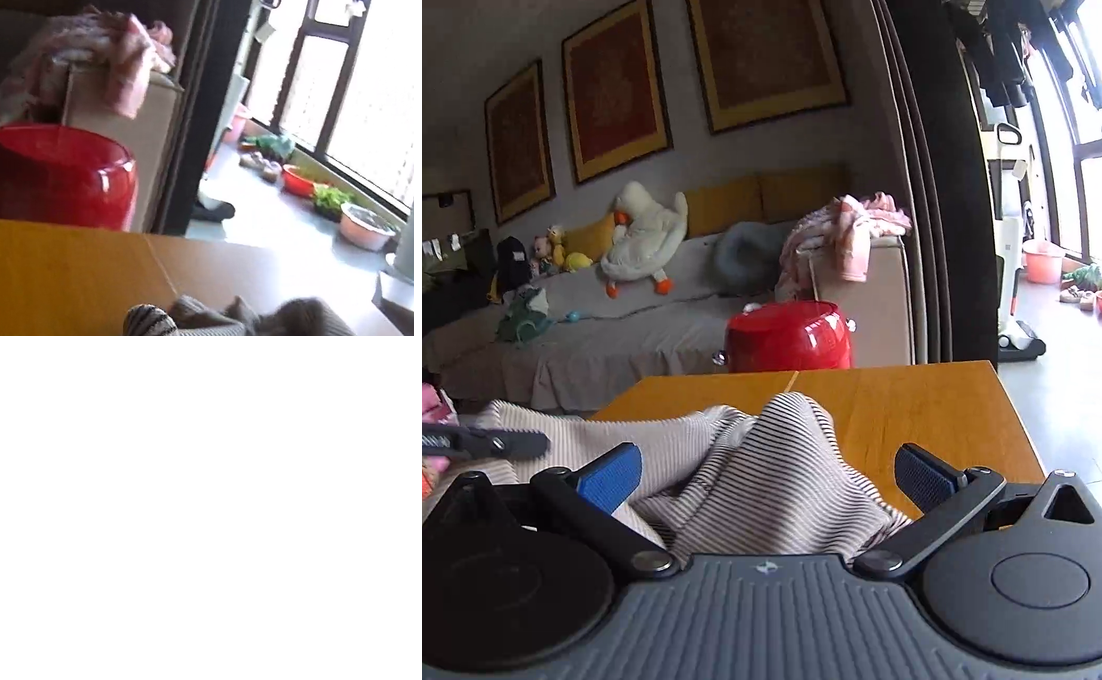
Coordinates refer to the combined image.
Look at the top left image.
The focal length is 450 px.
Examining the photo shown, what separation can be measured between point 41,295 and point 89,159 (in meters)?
0.313

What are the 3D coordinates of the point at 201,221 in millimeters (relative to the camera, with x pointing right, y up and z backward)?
(-26, -239, -1997)

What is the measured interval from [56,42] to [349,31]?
8.970 ft

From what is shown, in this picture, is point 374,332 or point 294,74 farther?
point 294,74

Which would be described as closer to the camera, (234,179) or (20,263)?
(20,263)

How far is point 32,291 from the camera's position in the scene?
346mm

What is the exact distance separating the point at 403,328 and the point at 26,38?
1570 mm

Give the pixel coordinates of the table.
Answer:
[4, 288]

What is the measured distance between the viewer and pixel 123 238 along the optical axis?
0.489 metres

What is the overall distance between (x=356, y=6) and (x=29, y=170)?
117.61 inches

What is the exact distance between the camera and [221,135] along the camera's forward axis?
2018 mm

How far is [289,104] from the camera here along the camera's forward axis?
3.795 meters

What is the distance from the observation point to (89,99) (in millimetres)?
884

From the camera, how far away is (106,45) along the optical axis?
35.14 inches

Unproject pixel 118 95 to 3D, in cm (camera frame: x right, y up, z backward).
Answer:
(-17.0, 14.6, -86.3)

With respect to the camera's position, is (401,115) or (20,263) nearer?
(20,263)

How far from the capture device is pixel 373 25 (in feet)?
9.688

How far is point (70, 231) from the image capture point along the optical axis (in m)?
0.464
